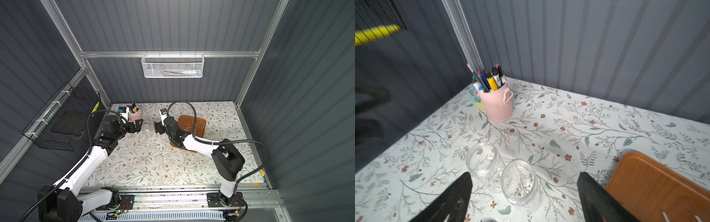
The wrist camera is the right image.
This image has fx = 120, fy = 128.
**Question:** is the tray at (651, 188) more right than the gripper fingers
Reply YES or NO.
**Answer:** YES

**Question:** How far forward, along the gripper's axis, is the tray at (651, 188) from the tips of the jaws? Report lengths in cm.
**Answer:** 9.3 centimeters

